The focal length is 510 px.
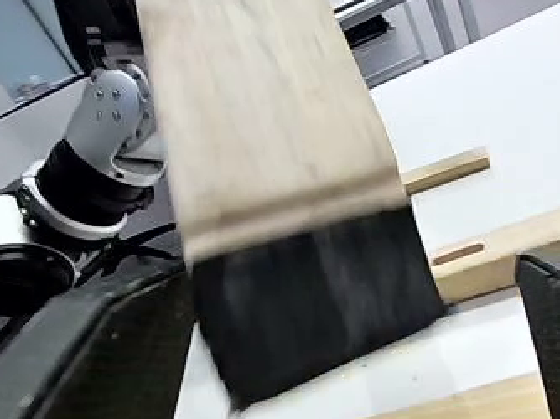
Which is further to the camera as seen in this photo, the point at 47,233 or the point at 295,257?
the point at 47,233

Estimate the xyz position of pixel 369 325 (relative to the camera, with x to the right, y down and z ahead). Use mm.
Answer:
(16, 21, 89)

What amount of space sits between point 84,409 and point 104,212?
1.042ft

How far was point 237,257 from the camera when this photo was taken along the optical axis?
0.09m

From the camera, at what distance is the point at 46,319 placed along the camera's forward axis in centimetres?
7.4

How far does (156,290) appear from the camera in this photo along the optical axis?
90 mm

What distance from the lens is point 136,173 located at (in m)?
0.35

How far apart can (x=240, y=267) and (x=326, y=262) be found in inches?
0.60

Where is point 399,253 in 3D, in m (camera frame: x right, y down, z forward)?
(0.022, 0.008, 0.092)

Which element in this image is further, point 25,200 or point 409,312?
point 25,200

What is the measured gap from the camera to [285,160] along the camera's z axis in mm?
96

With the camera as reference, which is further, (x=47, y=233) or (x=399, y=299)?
(x=47, y=233)

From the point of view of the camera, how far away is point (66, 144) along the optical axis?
34.7cm

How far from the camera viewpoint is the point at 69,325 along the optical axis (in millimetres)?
71

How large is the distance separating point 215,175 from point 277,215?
14 millimetres

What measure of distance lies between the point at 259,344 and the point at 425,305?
0.03 metres

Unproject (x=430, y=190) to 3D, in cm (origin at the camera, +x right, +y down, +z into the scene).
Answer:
(12.6, -1.6, 41.4)

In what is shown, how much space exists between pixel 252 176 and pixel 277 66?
26 millimetres

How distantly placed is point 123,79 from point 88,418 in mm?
267

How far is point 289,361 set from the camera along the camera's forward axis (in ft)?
0.28

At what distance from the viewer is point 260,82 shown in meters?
0.10
